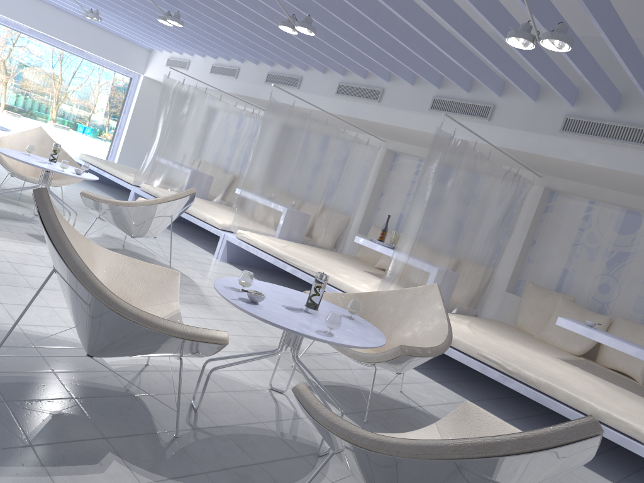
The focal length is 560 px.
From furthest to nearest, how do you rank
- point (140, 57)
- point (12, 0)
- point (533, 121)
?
point (140, 57)
point (12, 0)
point (533, 121)

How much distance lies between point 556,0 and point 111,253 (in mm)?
3859

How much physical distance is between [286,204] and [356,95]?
1.50 metres

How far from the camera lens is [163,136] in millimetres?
7585

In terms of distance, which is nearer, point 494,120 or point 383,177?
point 494,120

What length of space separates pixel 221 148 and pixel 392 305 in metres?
5.39

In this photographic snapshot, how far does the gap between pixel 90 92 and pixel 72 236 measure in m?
10.0

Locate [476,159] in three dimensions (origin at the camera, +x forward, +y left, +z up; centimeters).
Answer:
(492, -136, 72)

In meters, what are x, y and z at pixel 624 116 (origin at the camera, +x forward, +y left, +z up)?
(4.50, -2.44, 1.01)

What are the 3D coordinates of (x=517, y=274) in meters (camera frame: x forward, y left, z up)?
(6.05, -2.12, -0.36)

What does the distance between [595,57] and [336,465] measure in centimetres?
412

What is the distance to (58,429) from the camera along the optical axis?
194cm

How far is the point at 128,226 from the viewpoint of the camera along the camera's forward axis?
177 inches

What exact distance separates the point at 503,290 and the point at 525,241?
577 millimetres

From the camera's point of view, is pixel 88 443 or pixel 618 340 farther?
pixel 618 340

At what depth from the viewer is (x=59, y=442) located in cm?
186

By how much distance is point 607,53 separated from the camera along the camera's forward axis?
4668 millimetres

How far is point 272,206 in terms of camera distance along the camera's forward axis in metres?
6.38

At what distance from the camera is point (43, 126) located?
10.8 metres

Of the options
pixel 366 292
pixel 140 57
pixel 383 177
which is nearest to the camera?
pixel 366 292

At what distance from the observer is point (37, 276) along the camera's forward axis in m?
3.47

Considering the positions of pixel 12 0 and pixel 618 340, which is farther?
pixel 12 0

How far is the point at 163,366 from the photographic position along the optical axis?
2.76m
